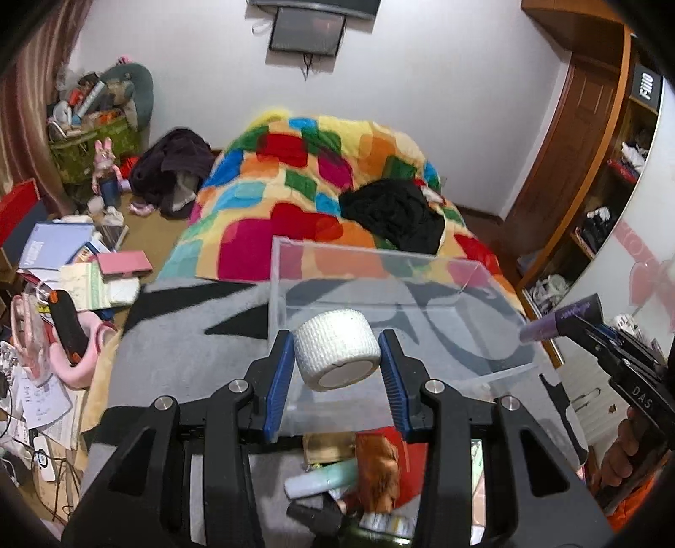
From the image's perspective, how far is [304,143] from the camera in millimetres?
737

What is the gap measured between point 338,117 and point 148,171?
1.250 metres

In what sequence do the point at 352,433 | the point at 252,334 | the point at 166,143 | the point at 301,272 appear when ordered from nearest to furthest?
the point at 352,433
the point at 252,334
the point at 301,272
the point at 166,143

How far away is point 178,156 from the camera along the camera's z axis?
26.57 inches

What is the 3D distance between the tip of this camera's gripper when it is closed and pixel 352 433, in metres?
0.097

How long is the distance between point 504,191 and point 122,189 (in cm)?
286.8

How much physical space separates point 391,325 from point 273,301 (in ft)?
0.519

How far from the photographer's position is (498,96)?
1.372 metres

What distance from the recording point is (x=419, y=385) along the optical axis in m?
0.075

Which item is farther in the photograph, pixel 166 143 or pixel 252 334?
pixel 166 143

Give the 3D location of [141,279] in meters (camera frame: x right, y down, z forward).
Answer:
(-0.497, 0.018, 0.518)

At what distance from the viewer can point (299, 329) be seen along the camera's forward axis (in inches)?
4.47

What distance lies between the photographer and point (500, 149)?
1.724 metres

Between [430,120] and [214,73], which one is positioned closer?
[214,73]

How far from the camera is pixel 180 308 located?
0.234 metres

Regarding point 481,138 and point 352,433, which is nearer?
point 352,433

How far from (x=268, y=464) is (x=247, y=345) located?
108mm

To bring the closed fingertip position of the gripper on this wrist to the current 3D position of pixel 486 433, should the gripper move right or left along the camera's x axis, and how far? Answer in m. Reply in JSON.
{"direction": "right", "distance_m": 0.045}

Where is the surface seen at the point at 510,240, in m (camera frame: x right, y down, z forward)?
(1.646, -0.305, 2.063)

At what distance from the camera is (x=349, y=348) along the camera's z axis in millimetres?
102

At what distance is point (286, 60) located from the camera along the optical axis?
3.742 feet

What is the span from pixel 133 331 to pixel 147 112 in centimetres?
163.0

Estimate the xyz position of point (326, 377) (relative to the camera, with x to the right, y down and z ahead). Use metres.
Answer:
(-0.005, 0.045, 0.104)

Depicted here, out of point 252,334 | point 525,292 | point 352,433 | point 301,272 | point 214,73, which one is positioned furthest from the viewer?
point 525,292

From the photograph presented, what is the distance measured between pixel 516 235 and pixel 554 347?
1.319 m

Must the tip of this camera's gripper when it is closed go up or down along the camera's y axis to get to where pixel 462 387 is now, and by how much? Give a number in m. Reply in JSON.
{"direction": "down", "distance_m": 0.044}

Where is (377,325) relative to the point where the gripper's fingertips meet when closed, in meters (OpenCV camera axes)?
(0.044, 0.024, 0.151)
